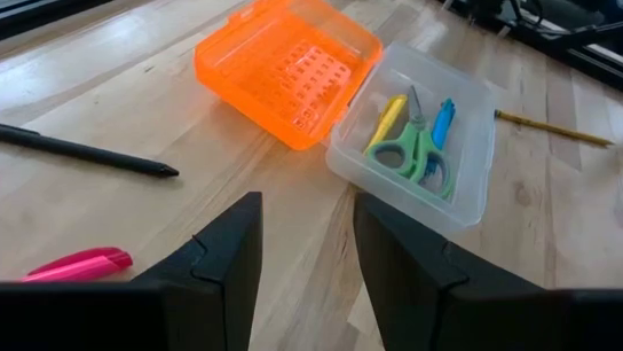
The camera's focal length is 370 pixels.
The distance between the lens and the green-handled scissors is 338 millimeters.
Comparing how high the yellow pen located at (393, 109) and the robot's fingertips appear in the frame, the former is higher.
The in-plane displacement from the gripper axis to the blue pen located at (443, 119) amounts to 163 millimeters right and 51 millimeters down.
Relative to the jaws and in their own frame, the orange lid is 5 millimeters left, 7 millimeters up and 312 millimeters forward.
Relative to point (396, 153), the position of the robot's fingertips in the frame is lower.
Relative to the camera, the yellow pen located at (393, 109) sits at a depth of 377 millimeters.
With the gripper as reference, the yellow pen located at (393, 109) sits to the right.
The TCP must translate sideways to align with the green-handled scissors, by 114 millimeters right.
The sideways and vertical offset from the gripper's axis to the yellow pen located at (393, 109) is 104 millimeters right and 37 millimeters down.
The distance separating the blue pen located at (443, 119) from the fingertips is 332 millimeters.
